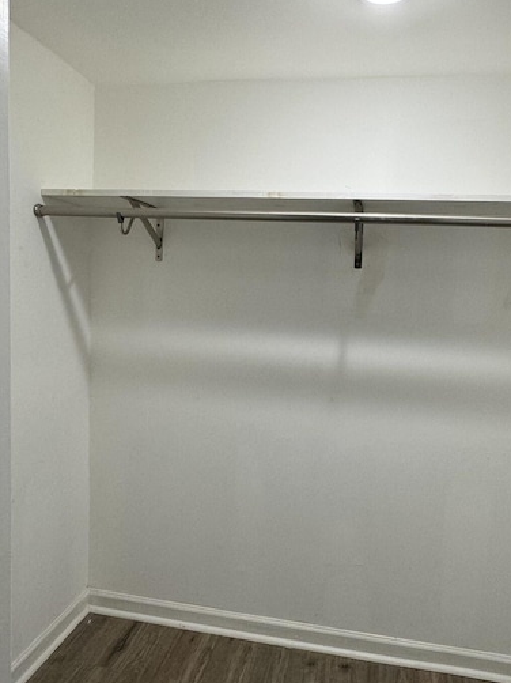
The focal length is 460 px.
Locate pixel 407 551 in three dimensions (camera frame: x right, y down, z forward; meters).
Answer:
(0.63, 0.85, 1.87)

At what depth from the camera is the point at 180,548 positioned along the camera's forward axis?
84.1 inches

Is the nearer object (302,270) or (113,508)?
(302,270)

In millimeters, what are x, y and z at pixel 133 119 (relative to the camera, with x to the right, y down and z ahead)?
(-497, -940, 1985)

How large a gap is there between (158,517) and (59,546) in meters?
0.40

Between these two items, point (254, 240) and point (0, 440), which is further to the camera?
point (254, 240)

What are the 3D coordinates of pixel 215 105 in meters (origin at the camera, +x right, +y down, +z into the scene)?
(-0.15, -0.97, 1.89)

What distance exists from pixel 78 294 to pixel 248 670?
166cm

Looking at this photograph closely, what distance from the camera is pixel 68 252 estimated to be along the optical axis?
1.96m

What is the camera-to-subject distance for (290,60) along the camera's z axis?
1.65 metres

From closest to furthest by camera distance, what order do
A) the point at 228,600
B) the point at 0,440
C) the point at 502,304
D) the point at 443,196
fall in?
1. the point at 0,440
2. the point at 443,196
3. the point at 502,304
4. the point at 228,600

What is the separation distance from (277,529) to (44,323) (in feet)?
4.12

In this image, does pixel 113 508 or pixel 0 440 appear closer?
pixel 0 440

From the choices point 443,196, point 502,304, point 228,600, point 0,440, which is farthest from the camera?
point 228,600

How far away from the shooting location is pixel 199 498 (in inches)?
82.0

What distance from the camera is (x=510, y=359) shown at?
1.69m

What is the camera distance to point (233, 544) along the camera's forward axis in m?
2.07

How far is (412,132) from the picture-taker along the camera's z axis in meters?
1.70

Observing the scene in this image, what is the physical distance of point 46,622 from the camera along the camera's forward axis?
204 cm

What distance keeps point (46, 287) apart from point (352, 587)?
172cm

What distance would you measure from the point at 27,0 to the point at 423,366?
1784 millimetres

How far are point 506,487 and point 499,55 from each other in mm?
1579

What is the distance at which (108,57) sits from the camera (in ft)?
5.74
